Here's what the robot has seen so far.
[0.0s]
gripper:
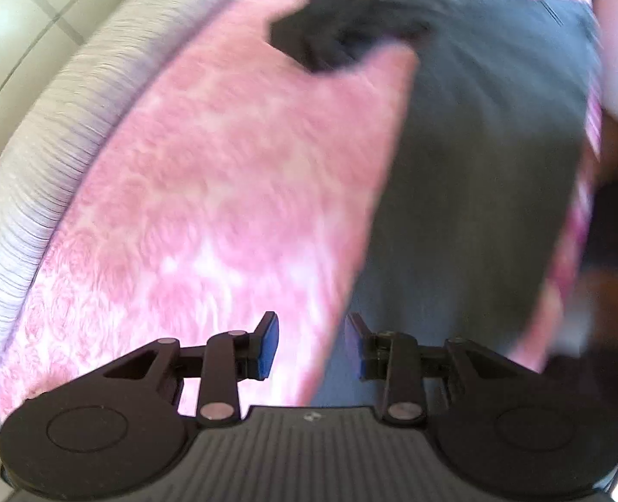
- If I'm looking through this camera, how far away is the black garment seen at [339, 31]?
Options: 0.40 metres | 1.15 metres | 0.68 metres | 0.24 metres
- 0.40 metres
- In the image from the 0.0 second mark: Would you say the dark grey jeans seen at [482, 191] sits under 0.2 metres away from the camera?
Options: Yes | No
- No
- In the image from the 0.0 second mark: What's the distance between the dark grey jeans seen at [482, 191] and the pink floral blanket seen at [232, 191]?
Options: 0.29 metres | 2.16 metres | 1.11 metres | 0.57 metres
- 0.29 metres
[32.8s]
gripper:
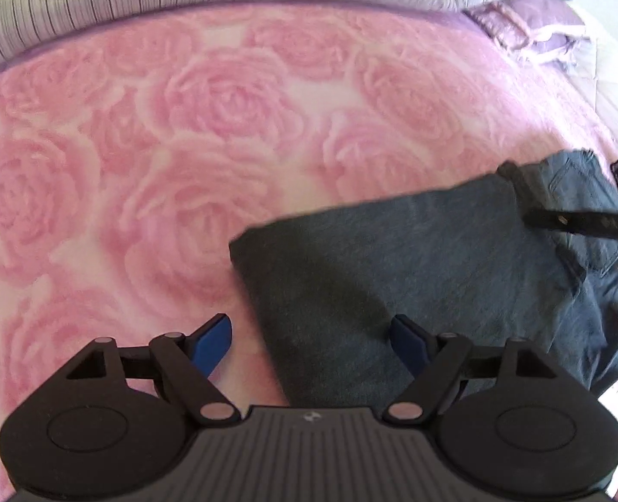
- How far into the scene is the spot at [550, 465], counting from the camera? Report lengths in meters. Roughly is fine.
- 0.04 metres
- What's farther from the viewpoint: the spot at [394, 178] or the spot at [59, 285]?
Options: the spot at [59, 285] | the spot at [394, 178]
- the spot at [394, 178]
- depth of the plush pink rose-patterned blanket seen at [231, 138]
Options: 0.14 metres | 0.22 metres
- 0.22 metres
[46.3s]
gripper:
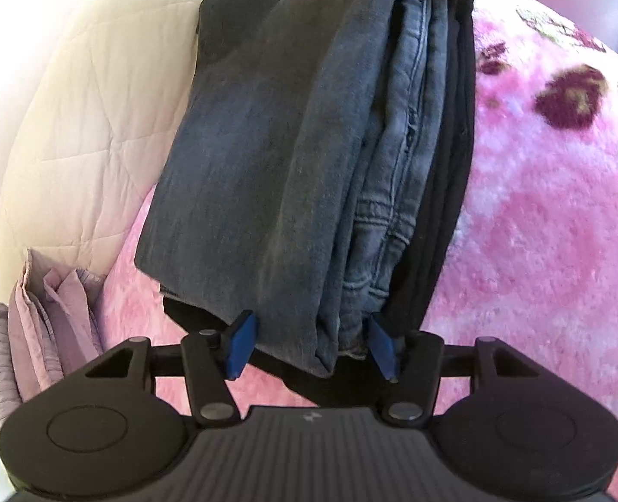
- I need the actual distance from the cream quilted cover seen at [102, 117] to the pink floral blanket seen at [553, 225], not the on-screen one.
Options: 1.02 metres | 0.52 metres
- 0.52 metres
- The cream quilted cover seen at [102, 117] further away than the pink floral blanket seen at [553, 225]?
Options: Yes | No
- Yes
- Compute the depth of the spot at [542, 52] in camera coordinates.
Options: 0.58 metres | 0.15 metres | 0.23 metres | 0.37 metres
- 0.15 metres
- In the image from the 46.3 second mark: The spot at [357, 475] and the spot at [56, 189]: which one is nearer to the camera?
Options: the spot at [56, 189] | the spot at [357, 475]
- the spot at [357, 475]
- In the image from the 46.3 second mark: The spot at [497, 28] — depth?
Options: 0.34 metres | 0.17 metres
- 0.17 metres
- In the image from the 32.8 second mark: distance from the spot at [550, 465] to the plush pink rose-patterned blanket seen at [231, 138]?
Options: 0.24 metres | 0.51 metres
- 0.24 metres
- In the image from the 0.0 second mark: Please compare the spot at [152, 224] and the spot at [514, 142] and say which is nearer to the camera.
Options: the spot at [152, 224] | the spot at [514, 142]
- the spot at [514, 142]
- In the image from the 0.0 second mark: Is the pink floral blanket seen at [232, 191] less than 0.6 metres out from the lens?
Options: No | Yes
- Yes
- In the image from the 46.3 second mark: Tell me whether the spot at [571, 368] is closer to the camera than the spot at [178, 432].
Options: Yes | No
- No
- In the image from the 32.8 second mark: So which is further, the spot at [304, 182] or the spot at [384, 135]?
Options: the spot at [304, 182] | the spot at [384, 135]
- the spot at [384, 135]
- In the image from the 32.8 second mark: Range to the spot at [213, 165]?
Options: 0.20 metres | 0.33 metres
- 0.20 metres
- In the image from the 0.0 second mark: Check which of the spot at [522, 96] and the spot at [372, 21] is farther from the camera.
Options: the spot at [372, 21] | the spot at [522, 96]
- the spot at [372, 21]
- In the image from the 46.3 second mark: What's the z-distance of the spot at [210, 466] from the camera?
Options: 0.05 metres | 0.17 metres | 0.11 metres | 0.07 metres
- 0.05 metres
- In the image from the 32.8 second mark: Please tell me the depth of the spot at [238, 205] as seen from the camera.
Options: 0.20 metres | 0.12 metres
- 0.20 metres
